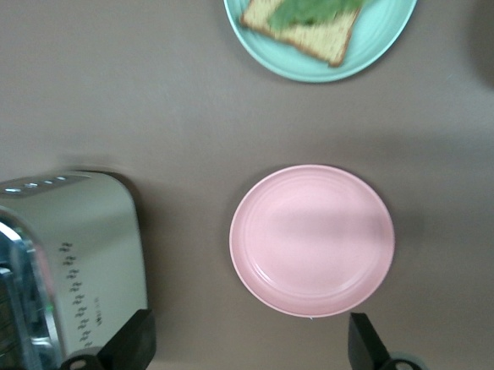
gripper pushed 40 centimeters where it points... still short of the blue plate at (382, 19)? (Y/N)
N.

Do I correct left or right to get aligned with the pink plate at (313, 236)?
right

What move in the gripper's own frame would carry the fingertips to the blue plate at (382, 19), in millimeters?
right: 125, up: 243, forward: 201

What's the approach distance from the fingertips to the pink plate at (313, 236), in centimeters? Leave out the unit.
25.5

